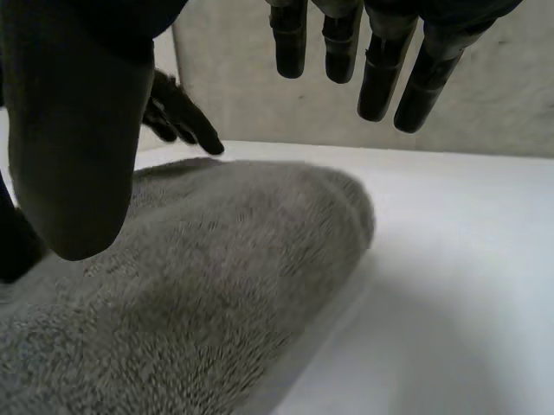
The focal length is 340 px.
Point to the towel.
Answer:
(217,286)

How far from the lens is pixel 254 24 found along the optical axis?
2.359 ft

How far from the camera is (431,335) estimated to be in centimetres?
22.1

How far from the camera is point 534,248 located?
0.289 m

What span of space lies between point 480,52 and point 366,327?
491 mm

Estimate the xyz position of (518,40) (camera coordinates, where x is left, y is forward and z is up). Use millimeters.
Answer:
(-351, 483, 236)

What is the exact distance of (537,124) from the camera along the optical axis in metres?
0.502

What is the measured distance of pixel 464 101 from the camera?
1.793 ft

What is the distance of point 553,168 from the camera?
0.463 m

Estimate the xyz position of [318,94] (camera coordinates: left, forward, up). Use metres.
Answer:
(-0.091, 0.688, 0.222)

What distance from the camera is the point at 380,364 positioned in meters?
0.206

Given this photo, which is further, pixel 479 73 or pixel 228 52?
pixel 228 52

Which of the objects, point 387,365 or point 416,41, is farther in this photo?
point 416,41

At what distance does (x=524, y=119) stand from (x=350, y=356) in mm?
496

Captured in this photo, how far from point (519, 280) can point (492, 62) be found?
1.305 feet

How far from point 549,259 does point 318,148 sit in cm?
47.4

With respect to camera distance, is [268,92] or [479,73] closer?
[479,73]

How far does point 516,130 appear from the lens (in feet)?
1.704
